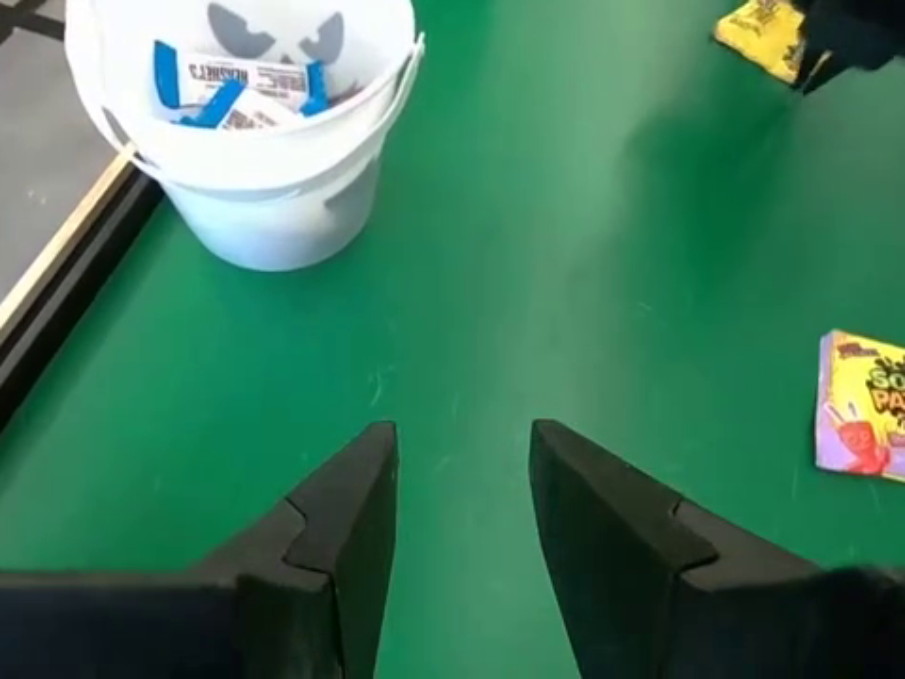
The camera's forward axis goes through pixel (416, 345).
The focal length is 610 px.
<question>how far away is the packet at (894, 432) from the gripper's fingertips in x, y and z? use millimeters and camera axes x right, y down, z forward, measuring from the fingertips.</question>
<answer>(228, 25, 190)</answer>
